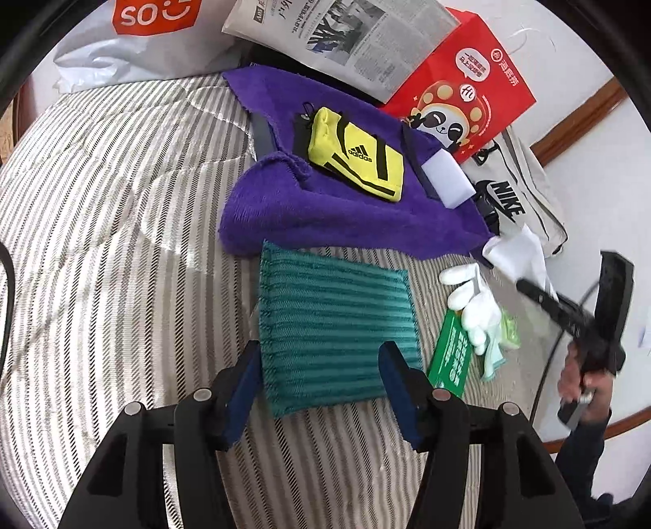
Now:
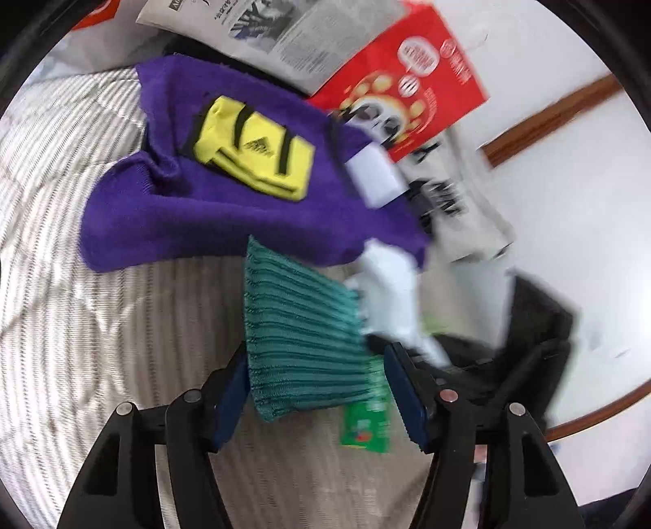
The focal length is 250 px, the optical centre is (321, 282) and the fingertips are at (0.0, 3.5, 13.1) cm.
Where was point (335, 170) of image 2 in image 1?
[414, 173]
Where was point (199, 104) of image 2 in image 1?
[293, 111]
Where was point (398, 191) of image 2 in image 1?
[469, 193]
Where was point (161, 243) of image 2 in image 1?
[301, 231]
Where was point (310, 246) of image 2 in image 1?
[416, 242]
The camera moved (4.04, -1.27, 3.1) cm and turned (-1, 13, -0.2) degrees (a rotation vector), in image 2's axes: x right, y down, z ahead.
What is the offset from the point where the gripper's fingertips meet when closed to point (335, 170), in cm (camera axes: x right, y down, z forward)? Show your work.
Same point in image 1: (414, 173)
Lens distortion: too large to triangulate
Depth by eye ≈ 29.8 cm
Right of the camera ≈ 1.7 cm
Down from the camera ≈ -14.4 cm
Offset = (right, down, depth) − fingertips = (1.7, -14.4, 29.8) − (0.0, 3.5, 13.1) = (1.7, -17.9, 16.7) cm
Between the fingers? no
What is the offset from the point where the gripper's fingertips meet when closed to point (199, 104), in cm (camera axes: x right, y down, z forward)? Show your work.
Same point in image 1: (293, 111)
Lens distortion: too large to triangulate
Depth by eye ≈ 17.6 cm
Right of the camera ≈ -11.9 cm
Down from the camera ≈ -17.4 cm
Offset = (right, down, depth) − fingertips = (-11.9, -17.4, 17.6) − (0.0, 3.5, 13.1) = (-11.9, -20.9, 4.5) cm
Between the fingers? no
